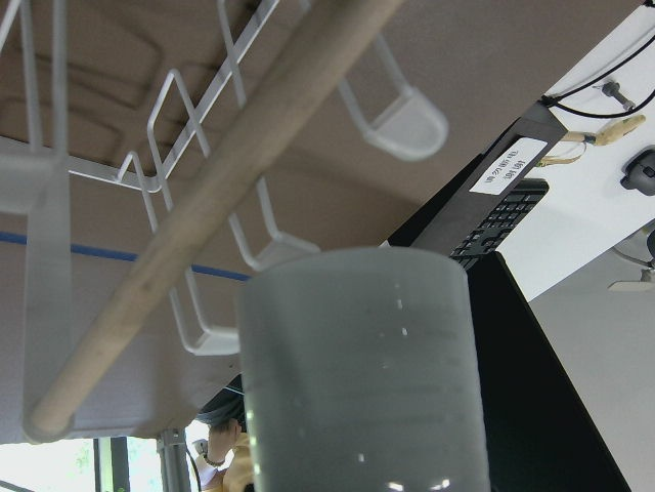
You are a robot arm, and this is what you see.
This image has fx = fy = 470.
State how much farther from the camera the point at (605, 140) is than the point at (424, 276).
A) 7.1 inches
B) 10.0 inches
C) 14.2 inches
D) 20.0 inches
D)
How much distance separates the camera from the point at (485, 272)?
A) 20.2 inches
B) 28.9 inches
A)
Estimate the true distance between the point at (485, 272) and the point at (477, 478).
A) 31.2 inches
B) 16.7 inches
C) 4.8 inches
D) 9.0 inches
B)
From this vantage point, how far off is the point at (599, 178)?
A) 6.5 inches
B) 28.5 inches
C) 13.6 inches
B)
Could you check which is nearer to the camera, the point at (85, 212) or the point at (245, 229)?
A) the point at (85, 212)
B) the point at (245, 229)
A)
